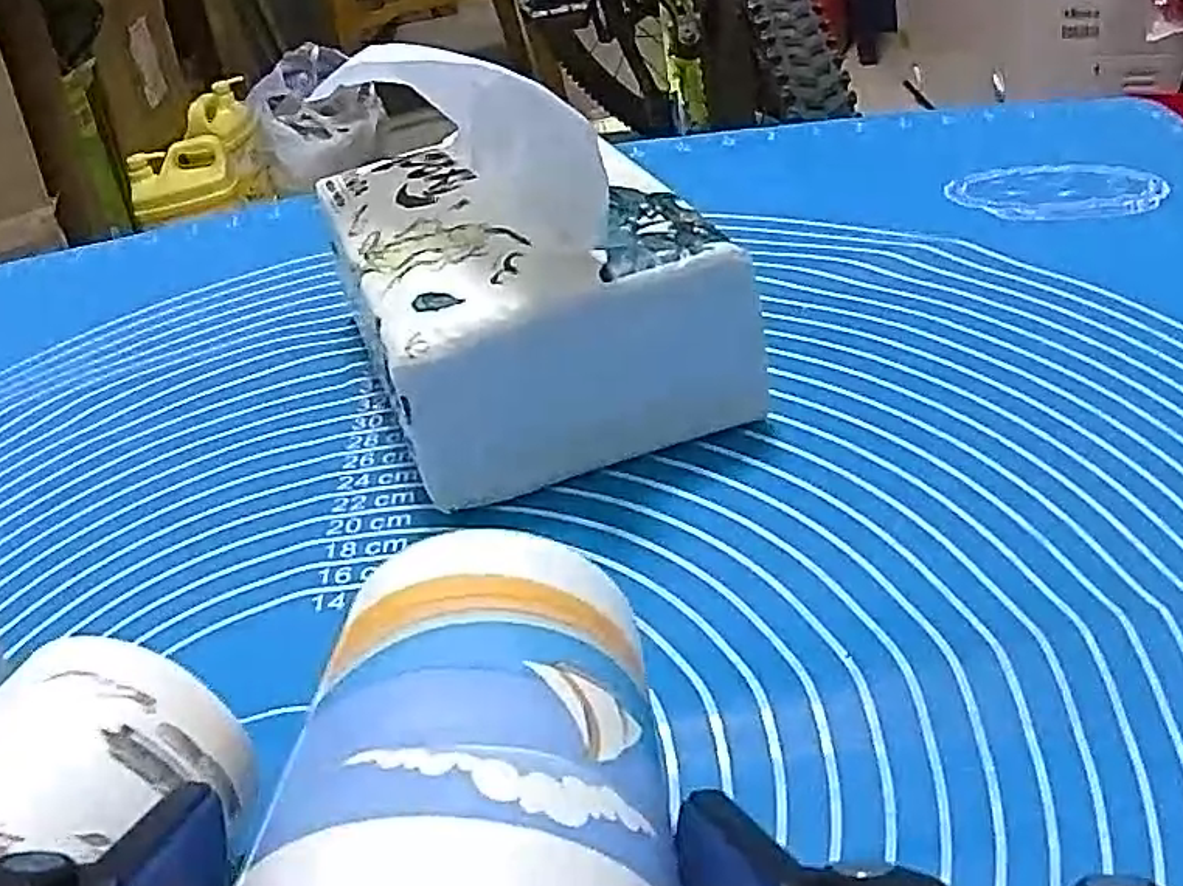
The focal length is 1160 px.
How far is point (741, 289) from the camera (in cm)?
26.2
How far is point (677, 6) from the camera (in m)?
0.872
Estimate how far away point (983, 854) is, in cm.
17.5
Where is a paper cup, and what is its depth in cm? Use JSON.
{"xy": [472, 812], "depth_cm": 11.2}
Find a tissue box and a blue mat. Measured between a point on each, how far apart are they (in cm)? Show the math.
Tissue box: at (550, 315), depth ≈ 25.5 cm
Blue mat: at (1078, 688), depth ≈ 19.7 cm
Difference in the image plane ≈ 12.5 cm
Depth difference = 25.5 - 19.7 = 5.8 cm
Total distance = √(difference in the image plane² + depth difference²) = √(12.5² + 5.8²) = 13.8 cm
